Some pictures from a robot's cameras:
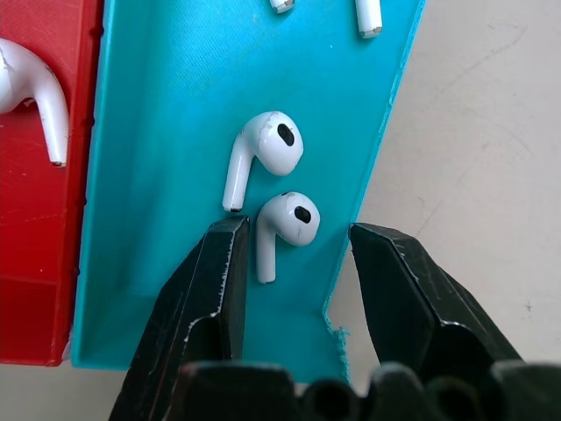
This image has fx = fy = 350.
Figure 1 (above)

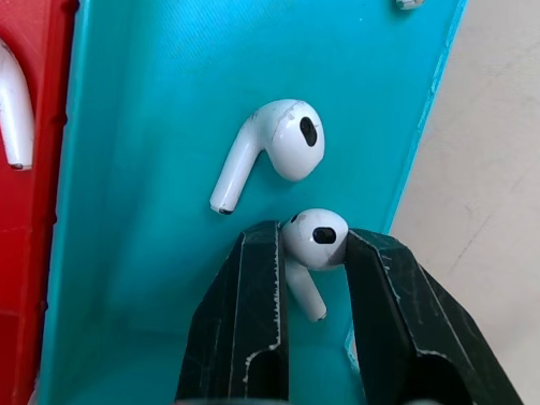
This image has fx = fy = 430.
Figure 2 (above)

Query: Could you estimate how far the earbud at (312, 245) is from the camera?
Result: Approximately 0.094 meters
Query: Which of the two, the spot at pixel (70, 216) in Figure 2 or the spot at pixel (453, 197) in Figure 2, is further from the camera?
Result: The spot at pixel (453, 197) in Figure 2
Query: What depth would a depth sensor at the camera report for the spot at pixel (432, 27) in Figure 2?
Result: Approximately 0.098 meters
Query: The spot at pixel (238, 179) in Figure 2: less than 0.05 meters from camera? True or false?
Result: False
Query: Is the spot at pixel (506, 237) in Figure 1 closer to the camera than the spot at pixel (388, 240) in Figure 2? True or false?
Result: False
